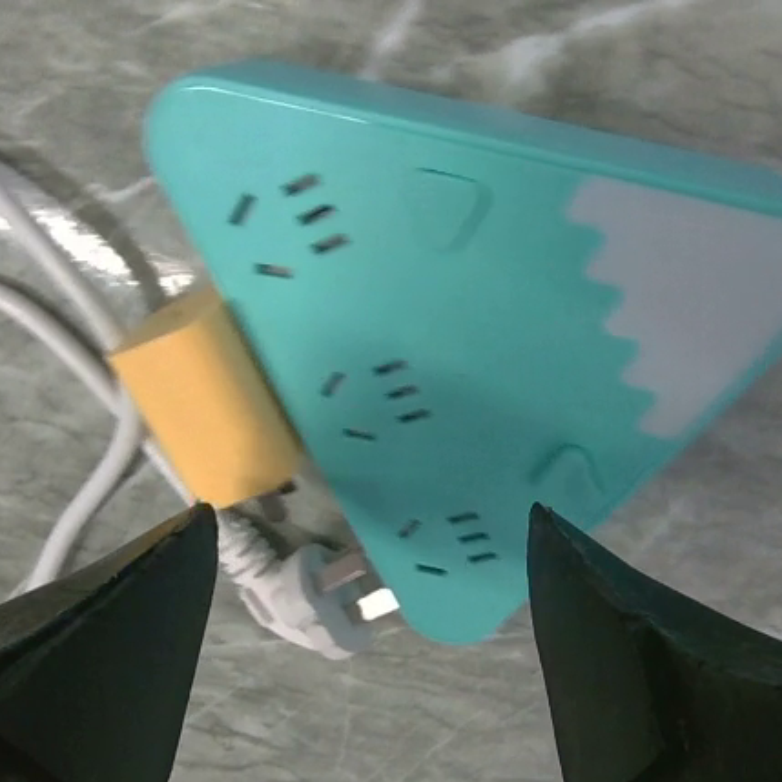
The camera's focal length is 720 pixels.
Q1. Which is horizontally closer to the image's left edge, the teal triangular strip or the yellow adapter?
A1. the yellow adapter

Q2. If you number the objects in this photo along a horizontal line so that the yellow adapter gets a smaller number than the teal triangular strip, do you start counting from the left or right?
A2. left

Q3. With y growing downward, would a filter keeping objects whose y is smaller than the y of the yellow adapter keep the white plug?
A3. no

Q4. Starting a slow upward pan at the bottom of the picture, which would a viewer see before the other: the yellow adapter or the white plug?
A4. the white plug

